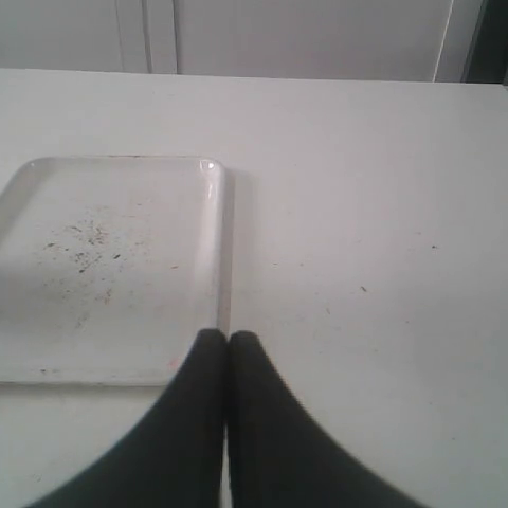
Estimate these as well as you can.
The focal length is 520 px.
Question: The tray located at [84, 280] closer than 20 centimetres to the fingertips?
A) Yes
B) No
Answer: B)

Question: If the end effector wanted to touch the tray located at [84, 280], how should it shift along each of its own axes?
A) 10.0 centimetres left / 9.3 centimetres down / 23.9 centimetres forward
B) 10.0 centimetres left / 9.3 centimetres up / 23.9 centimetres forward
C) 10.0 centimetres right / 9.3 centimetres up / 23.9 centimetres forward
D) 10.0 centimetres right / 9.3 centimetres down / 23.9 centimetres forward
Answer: A)

